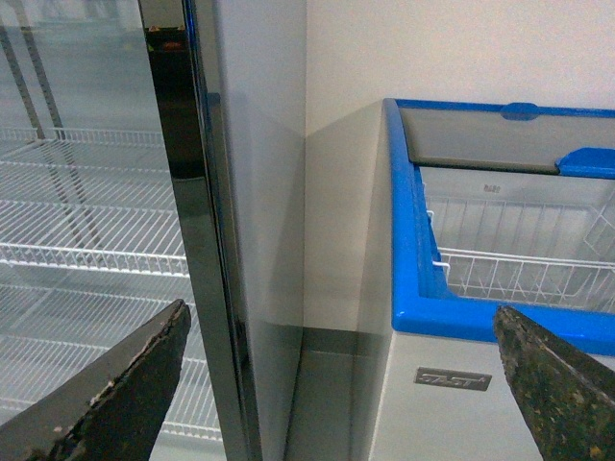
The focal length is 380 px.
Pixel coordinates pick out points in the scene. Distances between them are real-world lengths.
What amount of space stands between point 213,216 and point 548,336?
27.5cm

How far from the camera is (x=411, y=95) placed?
771mm

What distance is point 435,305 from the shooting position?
0.336m

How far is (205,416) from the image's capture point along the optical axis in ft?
2.426

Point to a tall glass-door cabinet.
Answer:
[87, 191]

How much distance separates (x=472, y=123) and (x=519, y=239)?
1.102 feet

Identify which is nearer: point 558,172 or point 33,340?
point 558,172

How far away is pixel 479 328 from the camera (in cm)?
32.5

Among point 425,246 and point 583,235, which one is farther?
point 583,235

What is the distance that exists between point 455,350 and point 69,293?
36.39 inches

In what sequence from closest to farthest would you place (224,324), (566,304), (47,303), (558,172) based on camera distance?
(224,324), (558,172), (566,304), (47,303)

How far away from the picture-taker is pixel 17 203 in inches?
25.02

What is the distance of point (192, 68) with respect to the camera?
0.831 feet

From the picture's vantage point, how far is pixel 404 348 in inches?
13.85

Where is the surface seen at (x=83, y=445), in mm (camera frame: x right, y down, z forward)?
(-35, 33, 60)

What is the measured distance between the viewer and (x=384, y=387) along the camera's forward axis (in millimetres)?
387

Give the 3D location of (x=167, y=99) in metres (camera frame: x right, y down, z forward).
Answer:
(-0.096, -0.095, 0.264)

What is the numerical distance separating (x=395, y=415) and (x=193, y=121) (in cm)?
35.2
